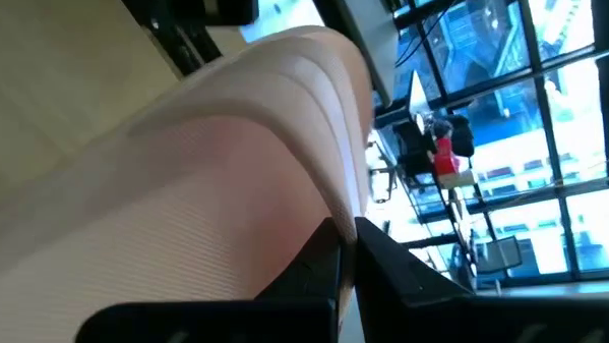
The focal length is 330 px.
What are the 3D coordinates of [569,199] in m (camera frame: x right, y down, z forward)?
(2.838, 0.304, 3.377)

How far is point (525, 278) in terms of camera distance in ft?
13.098

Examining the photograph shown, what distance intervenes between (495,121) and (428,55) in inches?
38.58

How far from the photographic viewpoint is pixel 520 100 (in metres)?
3.170

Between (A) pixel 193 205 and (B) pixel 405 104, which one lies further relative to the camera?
(B) pixel 405 104

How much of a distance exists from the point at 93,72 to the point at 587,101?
3.902 m

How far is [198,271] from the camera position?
14.8 centimetres

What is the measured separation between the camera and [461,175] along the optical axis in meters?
2.165

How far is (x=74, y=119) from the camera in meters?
0.308

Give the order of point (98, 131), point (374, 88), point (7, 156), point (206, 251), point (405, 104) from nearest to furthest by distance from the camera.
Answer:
1. point (206, 251)
2. point (7, 156)
3. point (98, 131)
4. point (374, 88)
5. point (405, 104)

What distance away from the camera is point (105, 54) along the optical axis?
34.9 cm

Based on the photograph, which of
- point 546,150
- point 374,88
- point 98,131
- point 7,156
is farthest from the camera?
point 546,150

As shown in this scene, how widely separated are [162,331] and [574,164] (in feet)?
13.754

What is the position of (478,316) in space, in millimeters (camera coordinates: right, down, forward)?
(19, 16, 34)

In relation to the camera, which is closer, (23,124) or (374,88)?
(23,124)

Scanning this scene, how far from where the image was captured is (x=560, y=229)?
3.545 m

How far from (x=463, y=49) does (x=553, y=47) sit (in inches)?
30.09

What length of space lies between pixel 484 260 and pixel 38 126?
13.571ft

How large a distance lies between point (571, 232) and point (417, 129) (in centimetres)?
285.7

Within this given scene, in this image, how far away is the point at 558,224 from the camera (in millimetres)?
3530

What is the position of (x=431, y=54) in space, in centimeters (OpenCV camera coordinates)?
(128.4, -117.9, 328.2)

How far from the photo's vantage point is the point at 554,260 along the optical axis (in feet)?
12.169
